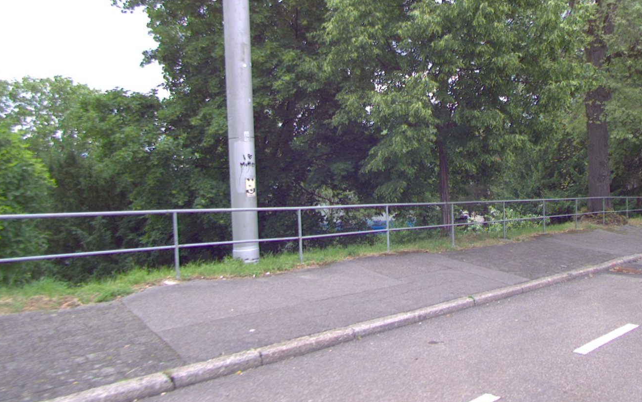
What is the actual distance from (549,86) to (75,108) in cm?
1150

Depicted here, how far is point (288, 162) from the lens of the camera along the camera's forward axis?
13112mm

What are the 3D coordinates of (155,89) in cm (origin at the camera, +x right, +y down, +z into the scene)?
(-446, -290, 1326)

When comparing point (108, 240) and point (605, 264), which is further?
point (108, 240)

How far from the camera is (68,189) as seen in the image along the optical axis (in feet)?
52.6

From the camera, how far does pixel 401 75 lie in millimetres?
10024

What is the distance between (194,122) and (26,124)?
1722 inches

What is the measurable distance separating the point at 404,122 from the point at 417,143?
1367mm

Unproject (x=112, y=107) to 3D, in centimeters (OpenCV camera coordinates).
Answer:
(-519, -226, 1231)

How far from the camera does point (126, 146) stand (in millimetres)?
11422

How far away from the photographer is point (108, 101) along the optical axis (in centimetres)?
1233

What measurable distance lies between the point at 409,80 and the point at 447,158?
297cm

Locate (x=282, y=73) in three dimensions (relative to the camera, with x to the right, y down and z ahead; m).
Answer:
(-0.84, -2.69, 10.66)

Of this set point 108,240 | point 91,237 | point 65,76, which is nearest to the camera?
point 91,237

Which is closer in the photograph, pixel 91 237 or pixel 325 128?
pixel 325 128

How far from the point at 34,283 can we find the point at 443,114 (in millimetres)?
12632

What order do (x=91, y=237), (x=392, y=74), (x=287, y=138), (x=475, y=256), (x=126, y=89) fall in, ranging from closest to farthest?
(x=475, y=256) → (x=392, y=74) → (x=126, y=89) → (x=287, y=138) → (x=91, y=237)

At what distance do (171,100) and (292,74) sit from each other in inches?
192

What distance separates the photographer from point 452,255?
9.03m

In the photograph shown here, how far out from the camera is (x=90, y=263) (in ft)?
54.7

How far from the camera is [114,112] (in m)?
12.5

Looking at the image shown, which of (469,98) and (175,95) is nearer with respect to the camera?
(469,98)

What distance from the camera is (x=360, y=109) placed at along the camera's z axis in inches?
384
